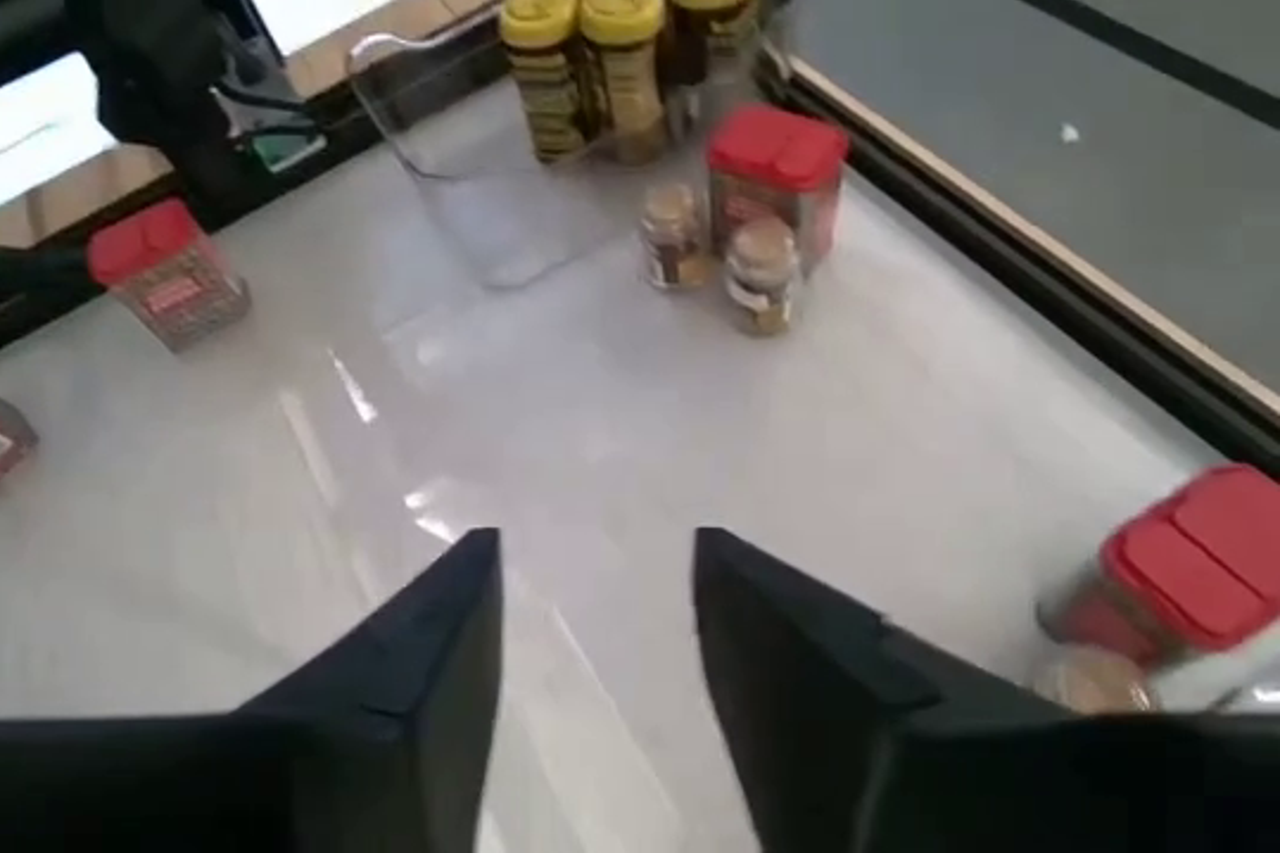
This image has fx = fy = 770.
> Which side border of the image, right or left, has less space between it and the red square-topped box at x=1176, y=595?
Right
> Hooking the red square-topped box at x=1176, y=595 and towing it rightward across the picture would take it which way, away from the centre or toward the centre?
Away from the centre
